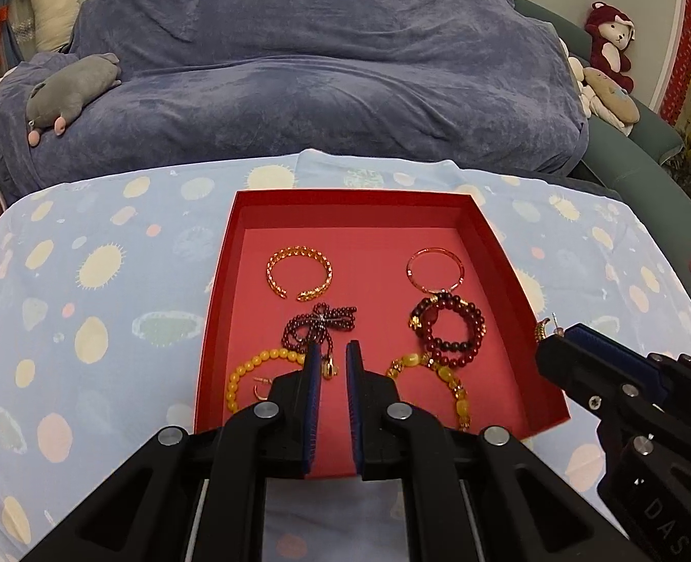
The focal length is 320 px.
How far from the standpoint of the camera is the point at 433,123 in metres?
0.786

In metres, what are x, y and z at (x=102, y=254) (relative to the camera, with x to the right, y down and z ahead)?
(-0.272, -0.026, 0.276)

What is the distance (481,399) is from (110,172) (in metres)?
0.986

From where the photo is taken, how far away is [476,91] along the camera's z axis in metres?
0.823

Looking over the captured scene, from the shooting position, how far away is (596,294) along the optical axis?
29.9cm

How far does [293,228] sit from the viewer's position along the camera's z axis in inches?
12.47

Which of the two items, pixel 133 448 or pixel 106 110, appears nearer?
pixel 133 448

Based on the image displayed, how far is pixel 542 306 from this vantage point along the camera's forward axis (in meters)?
0.282

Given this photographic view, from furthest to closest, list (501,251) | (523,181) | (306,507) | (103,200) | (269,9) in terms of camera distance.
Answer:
(269,9) → (523,181) → (103,200) → (501,251) → (306,507)

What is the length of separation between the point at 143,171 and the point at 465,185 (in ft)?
1.513

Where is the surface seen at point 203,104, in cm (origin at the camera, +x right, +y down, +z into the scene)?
(-37.2, -46.4, 67.4)

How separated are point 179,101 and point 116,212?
0.559 metres

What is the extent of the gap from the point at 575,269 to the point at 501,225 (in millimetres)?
117

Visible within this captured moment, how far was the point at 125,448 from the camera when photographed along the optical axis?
16.7 centimetres

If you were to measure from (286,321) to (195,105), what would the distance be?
2.413 feet

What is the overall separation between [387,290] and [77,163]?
954 mm

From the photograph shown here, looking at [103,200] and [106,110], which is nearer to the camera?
[103,200]

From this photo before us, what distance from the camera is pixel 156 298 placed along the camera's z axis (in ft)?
0.823

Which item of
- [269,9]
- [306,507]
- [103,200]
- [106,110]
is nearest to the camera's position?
[306,507]

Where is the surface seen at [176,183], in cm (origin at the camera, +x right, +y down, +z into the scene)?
(-22.3, -12.8, 36.0)

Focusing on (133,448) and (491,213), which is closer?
(133,448)

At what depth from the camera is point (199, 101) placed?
67.7 centimetres

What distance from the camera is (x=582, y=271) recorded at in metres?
0.320
